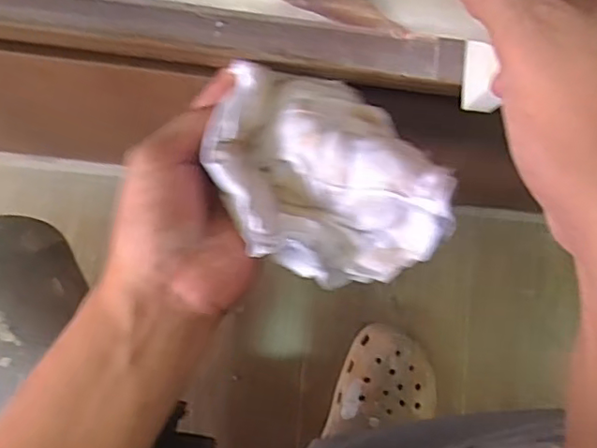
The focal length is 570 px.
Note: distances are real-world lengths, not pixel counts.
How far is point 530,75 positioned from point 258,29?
192 mm

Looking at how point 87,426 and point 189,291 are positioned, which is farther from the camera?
point 189,291

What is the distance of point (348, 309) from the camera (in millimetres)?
711

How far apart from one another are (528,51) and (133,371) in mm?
218

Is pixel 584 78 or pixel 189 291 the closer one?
pixel 584 78

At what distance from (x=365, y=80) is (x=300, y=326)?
427mm

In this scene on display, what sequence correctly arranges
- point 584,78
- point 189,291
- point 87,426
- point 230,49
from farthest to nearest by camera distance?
point 230,49 > point 189,291 > point 87,426 > point 584,78

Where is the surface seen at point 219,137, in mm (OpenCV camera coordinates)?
(-41, -46, 302)

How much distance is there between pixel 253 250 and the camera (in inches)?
11.91

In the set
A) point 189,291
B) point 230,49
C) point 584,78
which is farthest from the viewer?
point 230,49

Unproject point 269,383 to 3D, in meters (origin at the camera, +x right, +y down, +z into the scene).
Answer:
(-0.035, 0.192, 0.690)

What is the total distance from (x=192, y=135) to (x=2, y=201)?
49.9 centimetres

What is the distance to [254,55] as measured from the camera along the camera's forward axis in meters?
0.327

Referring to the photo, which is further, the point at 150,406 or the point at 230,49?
the point at 230,49

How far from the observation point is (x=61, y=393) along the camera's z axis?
26.5 centimetres

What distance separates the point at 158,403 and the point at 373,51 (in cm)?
22.5

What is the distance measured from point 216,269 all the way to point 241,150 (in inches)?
3.02

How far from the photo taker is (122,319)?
279 mm

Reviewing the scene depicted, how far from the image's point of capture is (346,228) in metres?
0.324

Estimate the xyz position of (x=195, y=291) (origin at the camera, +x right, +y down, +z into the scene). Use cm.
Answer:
(-5.2, 3.4, 29.0)

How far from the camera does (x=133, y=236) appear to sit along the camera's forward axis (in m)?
0.290

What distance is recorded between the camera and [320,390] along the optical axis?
0.694 meters

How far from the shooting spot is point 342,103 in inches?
13.20
